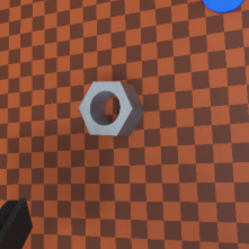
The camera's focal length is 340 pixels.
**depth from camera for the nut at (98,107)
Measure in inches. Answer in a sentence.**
In camera coordinates, the nut at (98,107) has a depth of 7.0 inches.

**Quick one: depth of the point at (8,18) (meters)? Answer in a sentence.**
From the lens, the point at (8,18) is about 0.220 meters away.

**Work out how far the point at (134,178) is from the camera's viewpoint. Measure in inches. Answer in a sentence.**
The point at (134,178) is at a depth of 6.9 inches.

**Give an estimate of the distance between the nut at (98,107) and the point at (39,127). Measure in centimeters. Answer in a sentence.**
The distance of the nut at (98,107) from the point at (39,127) is about 4.4 centimeters.

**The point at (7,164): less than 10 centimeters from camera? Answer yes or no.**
No.

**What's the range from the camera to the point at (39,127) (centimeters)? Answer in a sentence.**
The estimated depth of the point at (39,127) from the camera is 20.5 centimeters.

